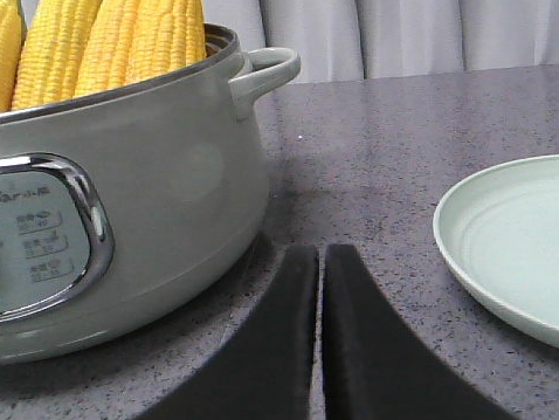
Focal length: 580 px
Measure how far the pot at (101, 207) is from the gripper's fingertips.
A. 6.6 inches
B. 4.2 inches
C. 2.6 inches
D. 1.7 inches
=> A
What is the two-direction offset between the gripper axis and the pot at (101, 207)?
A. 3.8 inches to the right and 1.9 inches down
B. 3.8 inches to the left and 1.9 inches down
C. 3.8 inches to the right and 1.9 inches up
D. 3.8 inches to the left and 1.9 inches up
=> B
